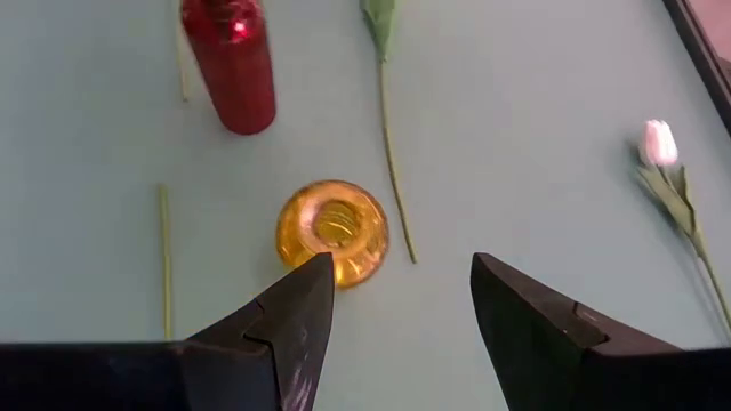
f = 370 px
Estimate the camera's range to the surface at <688, 187>. No need to be exact.
around 38 centimetres
What's the depth of the surface at <359, 305> in this frame? No need to be exact.
around 30 centimetres
The surface at <688, 187> to the surface at <18, 201>, how far? No need to be exact.
around 61 centimetres
